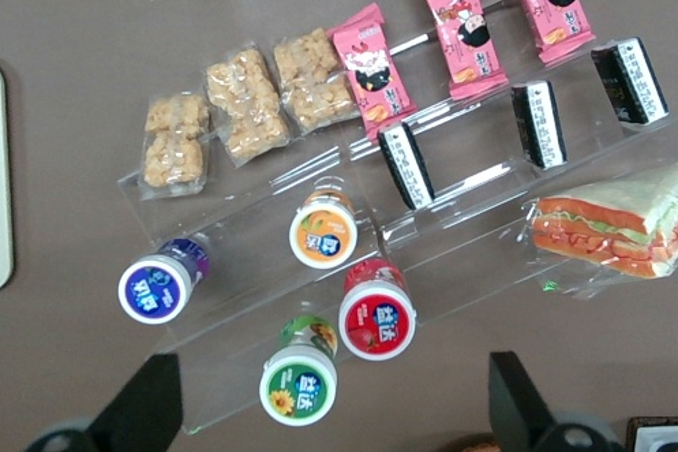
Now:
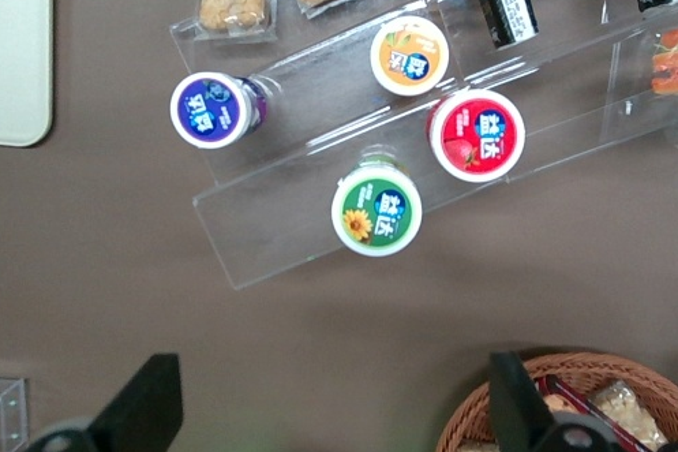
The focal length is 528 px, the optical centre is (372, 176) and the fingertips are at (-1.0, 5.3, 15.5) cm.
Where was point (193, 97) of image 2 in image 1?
[137, 283]
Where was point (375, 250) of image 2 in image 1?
[300, 420]
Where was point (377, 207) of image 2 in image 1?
[297, 387]
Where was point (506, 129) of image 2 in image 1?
[399, 317]
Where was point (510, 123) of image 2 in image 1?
[402, 312]
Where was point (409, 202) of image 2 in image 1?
[324, 381]
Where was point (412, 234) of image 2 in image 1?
[330, 403]
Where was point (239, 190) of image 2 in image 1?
[186, 349]
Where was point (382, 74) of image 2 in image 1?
[300, 253]
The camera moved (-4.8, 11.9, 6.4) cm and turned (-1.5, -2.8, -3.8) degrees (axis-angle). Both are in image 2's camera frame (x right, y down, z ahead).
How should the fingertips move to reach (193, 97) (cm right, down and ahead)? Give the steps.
In image 1: (137, 283)
Lens distortion: small
With the camera's turn undone = (137, 283) rotated by (1.5, 2.8, 3.8) degrees = (162, 252)
Parallax in y = 252 − 97 = 155 px
Pixels from centre = 252 − 176 = 76 px
Depth = (focal length × move down − pixels from centre × move ahead) ÷ parallax = (528 × 11.9 − 76 × 6.4) ÷ 155 = (6283.2 − 486.4) ÷ 155 = 5796.8 ÷ 155 = 37.4 cm
Right of the camera ≈ -12.8 cm
Down from the camera ≈ -5.7 cm
From the fingertips = (right, down, depth) − fingertips = (-12.8, -5.7, 37.4) − (-1.0, 5.3, 15.5) = (-11.8, -11.0, 21.9) cm
Between the fingers? no
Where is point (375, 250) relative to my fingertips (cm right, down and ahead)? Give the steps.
In image 1: (300, 420)
Lens distortion: small
With the camera's turn undone = (300, 420) rotated by (1.5, 2.8, 3.8) degrees = (312, 398)
Parallax in y = 398 − 250 = 148 px
Pixels from centre = 398 − 176 = 222 px
Depth = (focal length × move down − pixels from centre × move ahead) ÷ parallax = (528 × 11.9 − 222 × 6.4) ÷ 148 = (6283.2 − 1420.8) ÷ 148 = 4862.4 ÷ 148 = 32.9 cm
Right of the camera = (x − centre x) × depth ÷ focal length = (375 − 372) × 32.9 ÷ 528 = 0.2 cm
Down from the camera = (y − centre y) × depth ÷ focal length = (250 − 176) × 32.9 ÷ 528 = 4.6 cm
From the fingertips = (right, down, depth) − fingertips = (0.2, 4.6, 32.9) − (-1.0, 5.3, 15.5) = (1.2, -0.7, 17.4) cm
Between the fingers? no
